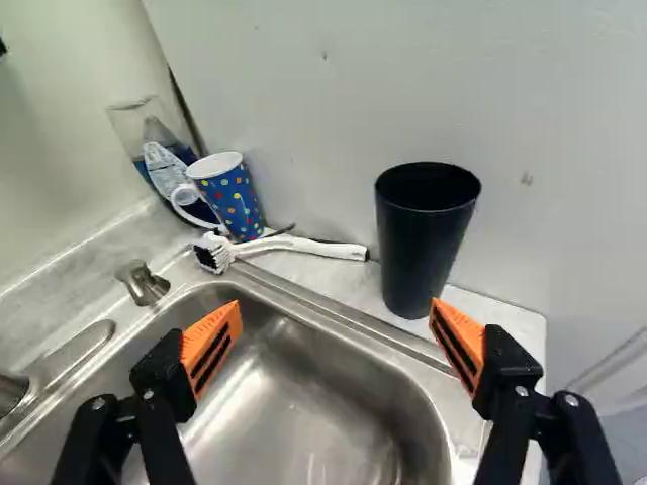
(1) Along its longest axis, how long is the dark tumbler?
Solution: approximately 167 millimetres
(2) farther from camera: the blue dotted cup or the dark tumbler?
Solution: the blue dotted cup
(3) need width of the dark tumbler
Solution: approximately 77 millimetres
